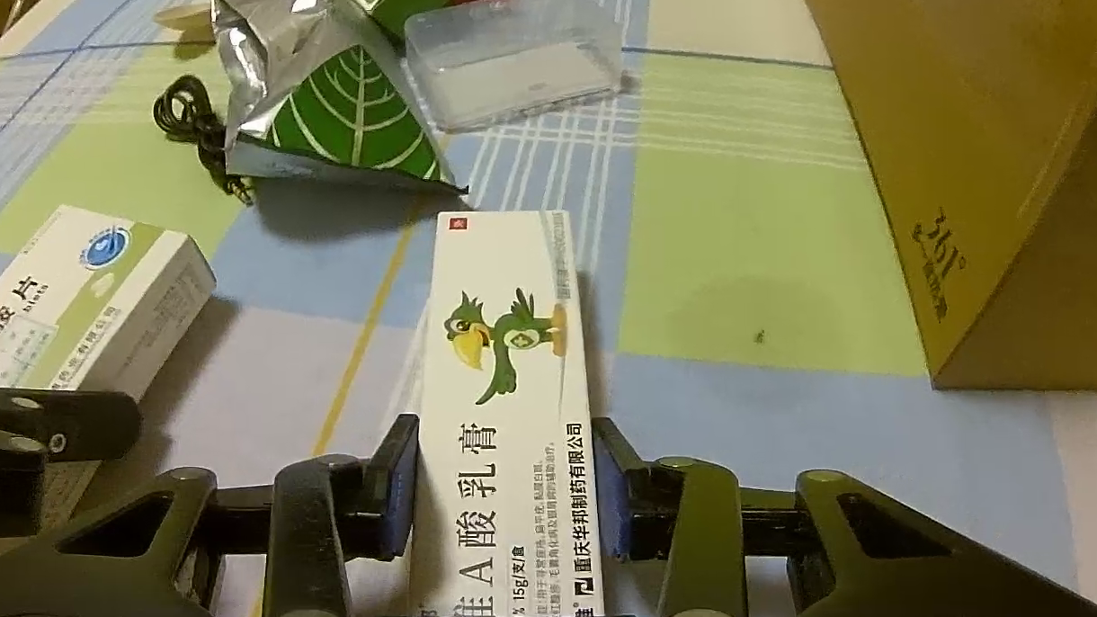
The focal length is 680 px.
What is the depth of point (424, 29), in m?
0.28
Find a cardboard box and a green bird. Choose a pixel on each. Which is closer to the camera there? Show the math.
Cardboard box: at (507, 536), depth ≈ 11.9 cm
Green bird: at (517, 329), depth ≈ 15.0 cm
Comparison: 11.9 < 15.0
Answer: cardboard box
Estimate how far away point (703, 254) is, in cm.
21.8
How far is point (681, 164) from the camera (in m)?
0.25
